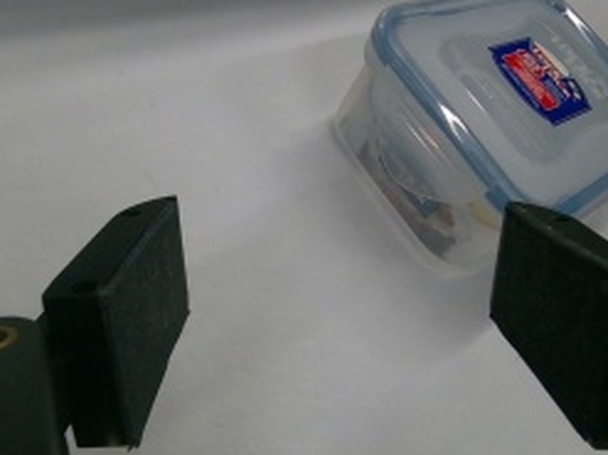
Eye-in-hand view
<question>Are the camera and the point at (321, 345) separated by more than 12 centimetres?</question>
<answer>yes</answer>
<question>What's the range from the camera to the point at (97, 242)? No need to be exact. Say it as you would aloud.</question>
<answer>nine centimetres</answer>
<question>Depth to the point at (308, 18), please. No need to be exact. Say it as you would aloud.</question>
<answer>twenty-five centimetres</answer>
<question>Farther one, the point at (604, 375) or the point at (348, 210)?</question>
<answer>the point at (348, 210)</answer>
